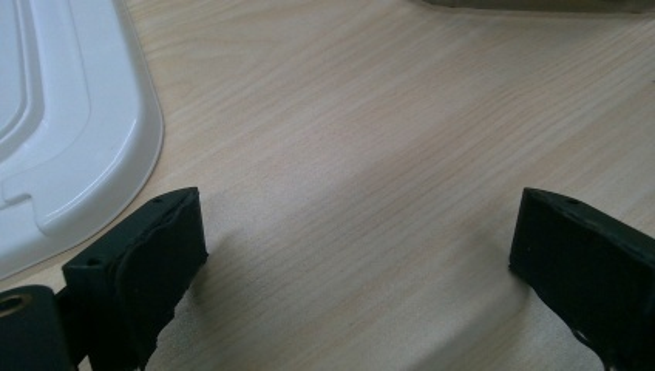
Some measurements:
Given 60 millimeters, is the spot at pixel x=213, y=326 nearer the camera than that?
nope
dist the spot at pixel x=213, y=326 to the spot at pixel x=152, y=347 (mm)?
Approximately 28 millimeters.
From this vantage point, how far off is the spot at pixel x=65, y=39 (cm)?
About 13.5 centimeters from the camera.
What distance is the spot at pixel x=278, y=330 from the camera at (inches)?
Close to 3.6 inches.
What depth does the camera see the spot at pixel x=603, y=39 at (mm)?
Looks like 140 millimeters.
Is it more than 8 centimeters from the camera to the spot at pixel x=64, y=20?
yep
